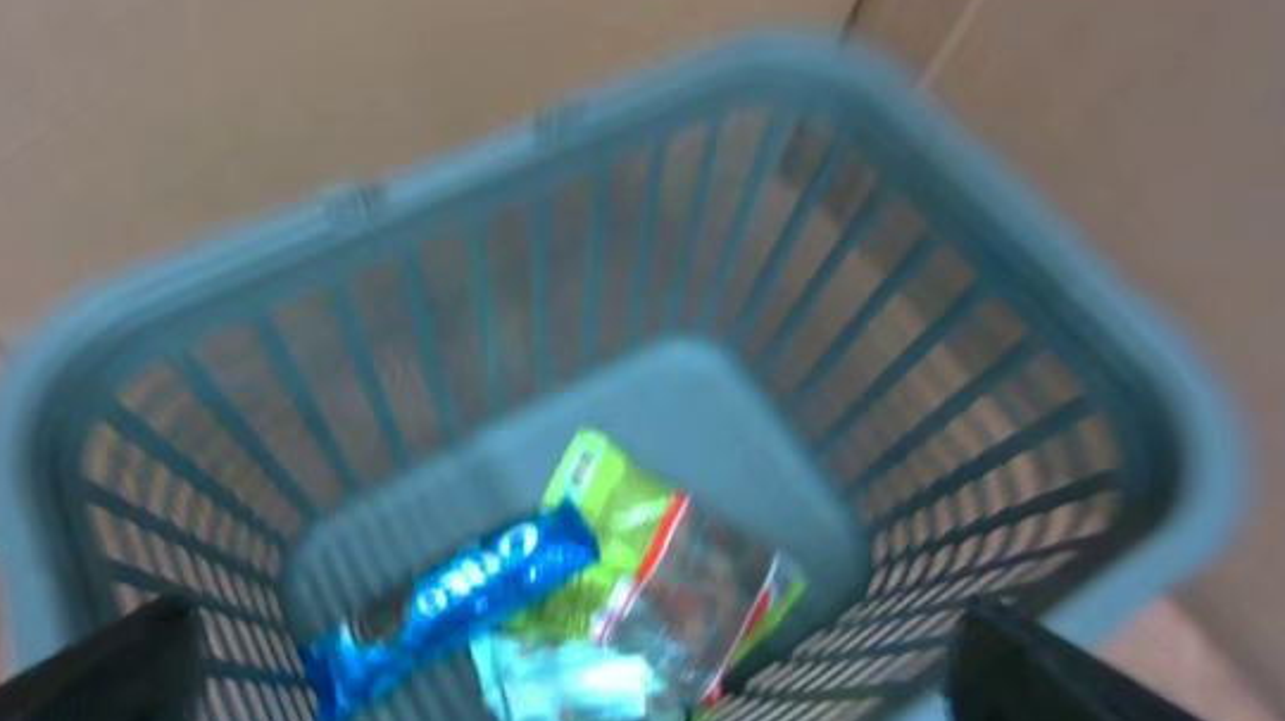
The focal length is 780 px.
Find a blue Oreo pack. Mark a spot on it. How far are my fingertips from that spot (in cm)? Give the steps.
Where the fingertips would meet: pixel (559, 640), depth ≈ 9.5 cm
Blue Oreo pack: pixel (519, 565), depth ≈ 47.4 cm
Ahead = object depth - fingertip depth = 47.4 - 9.5 = 37.9 cm
Right of the fingertips ≈ -2.8 cm
Down from the fingertips ≈ 8.8 cm
Distance = √(ahead² + right² + down²) = √(37.9² + (-2.8)² + 8.8²) = 39.0 cm
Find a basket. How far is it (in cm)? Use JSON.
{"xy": [731, 267], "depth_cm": 51.6}
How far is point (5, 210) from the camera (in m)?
0.368
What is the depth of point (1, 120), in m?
0.336
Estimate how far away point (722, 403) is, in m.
0.576
